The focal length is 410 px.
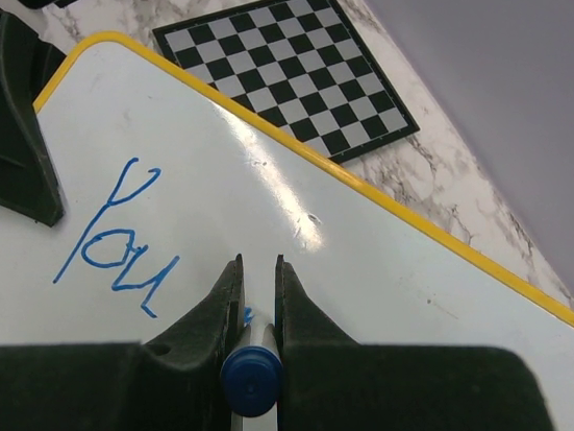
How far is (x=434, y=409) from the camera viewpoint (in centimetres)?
3.6

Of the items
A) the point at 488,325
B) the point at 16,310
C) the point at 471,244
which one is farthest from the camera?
the point at 471,244

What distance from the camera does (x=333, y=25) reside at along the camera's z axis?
2.268 feet

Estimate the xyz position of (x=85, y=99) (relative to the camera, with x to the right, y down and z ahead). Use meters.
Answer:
(-0.114, -0.066, 0.228)

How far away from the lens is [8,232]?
220 millimetres

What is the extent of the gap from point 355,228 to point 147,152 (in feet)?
0.385

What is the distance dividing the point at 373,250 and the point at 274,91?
478mm

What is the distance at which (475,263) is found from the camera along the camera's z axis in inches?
7.57

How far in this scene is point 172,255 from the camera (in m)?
0.207

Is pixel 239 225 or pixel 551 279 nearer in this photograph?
pixel 239 225

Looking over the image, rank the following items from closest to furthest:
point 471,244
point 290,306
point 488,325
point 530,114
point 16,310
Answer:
point 290,306 → point 488,325 → point 16,310 → point 530,114 → point 471,244

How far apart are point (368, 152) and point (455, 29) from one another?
227mm

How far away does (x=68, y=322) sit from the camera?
207mm

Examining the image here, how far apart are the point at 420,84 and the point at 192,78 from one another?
581 mm

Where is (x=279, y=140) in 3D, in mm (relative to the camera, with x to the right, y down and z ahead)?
(-4, -39, 213)

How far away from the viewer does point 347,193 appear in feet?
0.675

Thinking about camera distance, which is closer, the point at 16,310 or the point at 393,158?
the point at 16,310

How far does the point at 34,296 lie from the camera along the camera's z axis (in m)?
0.212

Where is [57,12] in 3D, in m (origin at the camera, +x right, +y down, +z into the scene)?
(-0.362, -0.321, 0.633)

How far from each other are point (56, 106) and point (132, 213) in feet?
0.265

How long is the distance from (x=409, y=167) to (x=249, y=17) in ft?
1.171

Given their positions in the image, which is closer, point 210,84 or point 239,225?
point 239,225

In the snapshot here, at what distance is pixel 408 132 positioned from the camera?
646mm
